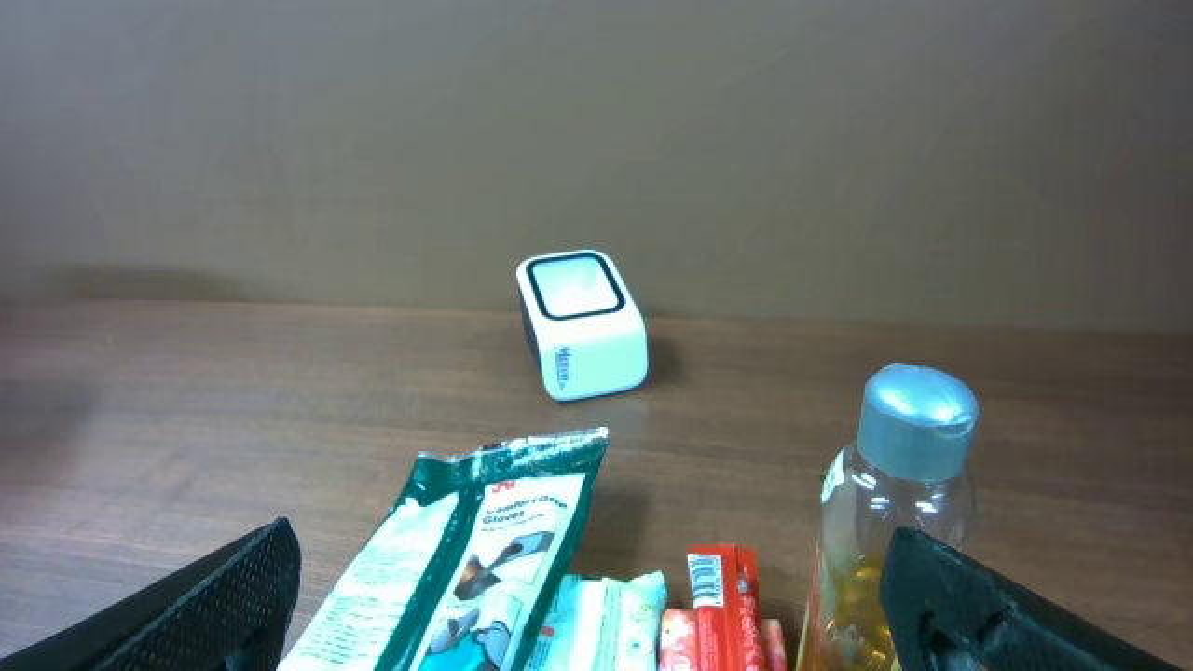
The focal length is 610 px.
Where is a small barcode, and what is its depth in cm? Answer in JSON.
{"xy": [701, 565], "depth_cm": 28.7}
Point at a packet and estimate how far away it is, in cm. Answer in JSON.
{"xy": [437, 602], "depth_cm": 29.2}
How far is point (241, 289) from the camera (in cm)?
73.0
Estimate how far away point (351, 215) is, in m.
0.65
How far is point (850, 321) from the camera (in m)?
0.60
